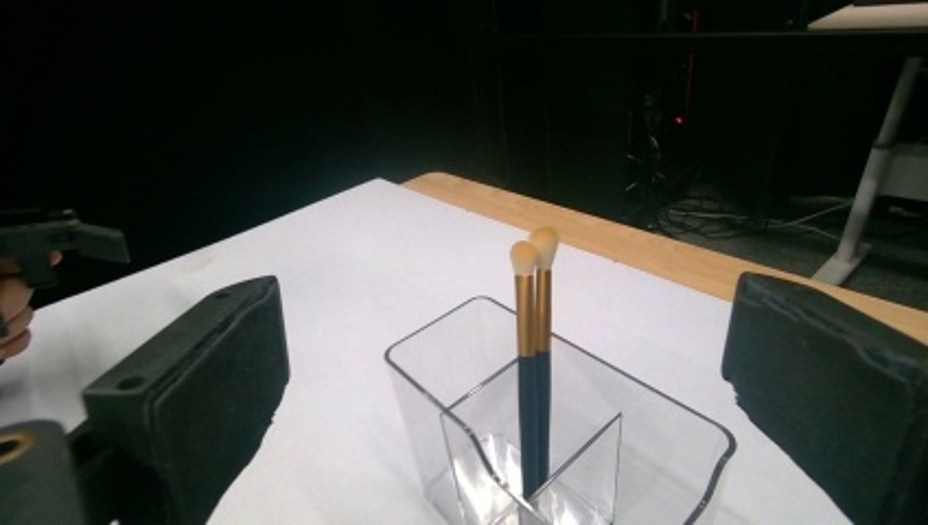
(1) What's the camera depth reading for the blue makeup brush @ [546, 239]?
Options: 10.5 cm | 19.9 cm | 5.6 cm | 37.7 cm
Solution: 19.9 cm
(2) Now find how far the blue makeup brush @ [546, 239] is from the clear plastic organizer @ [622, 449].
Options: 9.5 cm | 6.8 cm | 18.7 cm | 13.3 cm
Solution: 9.5 cm
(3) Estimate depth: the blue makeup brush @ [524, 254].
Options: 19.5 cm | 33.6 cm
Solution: 19.5 cm
